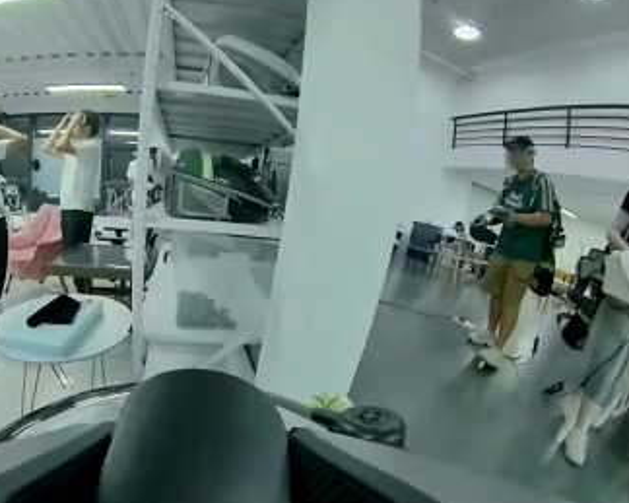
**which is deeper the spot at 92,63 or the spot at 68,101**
spot at 68,101

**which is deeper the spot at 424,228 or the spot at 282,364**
spot at 424,228

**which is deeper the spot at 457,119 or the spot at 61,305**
spot at 457,119

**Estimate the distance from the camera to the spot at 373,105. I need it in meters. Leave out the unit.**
0.77

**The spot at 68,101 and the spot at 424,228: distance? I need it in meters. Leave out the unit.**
7.33

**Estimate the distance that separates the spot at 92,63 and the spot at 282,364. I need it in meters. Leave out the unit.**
4.84

